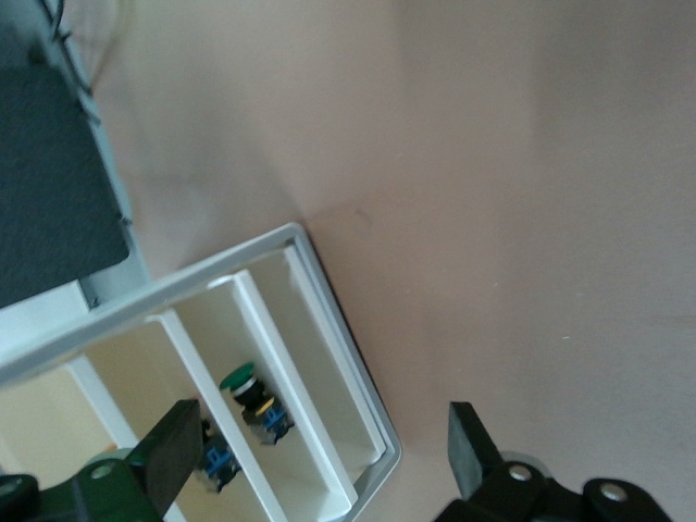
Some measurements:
A string stretched from the spot at pixel x=129, y=306 to the spot at pixel x=533, y=387 would measure 0.307 m.
Looking at the spot at pixel x=129, y=306 and the spot at pixel x=660, y=305, the one further back is the spot at pixel x=129, y=306.
From where the picture was taken, the spot at pixel x=187, y=175 is about 0.532 m away.
